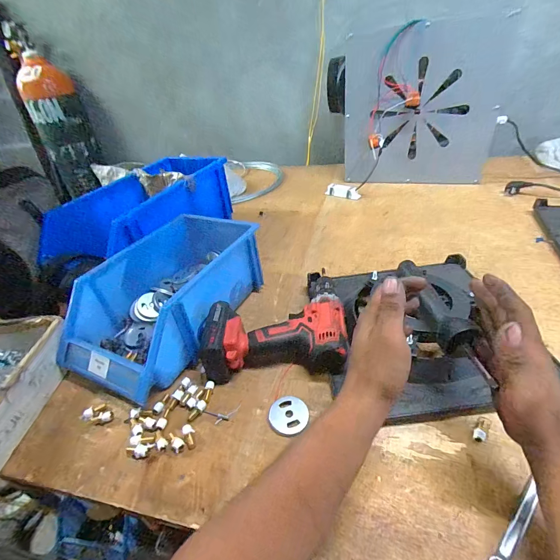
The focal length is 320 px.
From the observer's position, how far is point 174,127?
1.380 metres

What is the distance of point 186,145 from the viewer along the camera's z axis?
4.583 feet

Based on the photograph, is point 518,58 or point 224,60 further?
point 224,60

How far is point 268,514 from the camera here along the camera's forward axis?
257 millimetres

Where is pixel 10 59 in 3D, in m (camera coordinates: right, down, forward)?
(-1.072, -0.878, 1.266)

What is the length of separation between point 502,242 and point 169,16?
4.404ft

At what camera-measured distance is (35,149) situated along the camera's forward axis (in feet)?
4.646

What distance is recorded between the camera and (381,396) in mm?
269

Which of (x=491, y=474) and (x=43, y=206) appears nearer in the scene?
(x=491, y=474)

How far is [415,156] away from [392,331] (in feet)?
2.853

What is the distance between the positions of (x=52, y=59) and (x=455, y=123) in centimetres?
151.9

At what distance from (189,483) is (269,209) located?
74.9 cm

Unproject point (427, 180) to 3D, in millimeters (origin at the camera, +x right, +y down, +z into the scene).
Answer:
(459, -310, 991)

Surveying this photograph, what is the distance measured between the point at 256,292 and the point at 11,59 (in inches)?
59.23

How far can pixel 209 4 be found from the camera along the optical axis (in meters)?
1.109

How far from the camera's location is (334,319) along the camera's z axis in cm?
45.4

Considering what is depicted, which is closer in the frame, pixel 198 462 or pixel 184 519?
pixel 184 519

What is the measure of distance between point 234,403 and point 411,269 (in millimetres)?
324

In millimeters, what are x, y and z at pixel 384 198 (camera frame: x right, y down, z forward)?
(308, -239, 939)

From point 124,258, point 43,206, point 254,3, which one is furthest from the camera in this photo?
point 254,3

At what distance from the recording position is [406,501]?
1.065 ft

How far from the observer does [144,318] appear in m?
0.566

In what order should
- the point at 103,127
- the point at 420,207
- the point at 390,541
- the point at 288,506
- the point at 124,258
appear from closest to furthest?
the point at 288,506 < the point at 390,541 < the point at 124,258 < the point at 420,207 < the point at 103,127
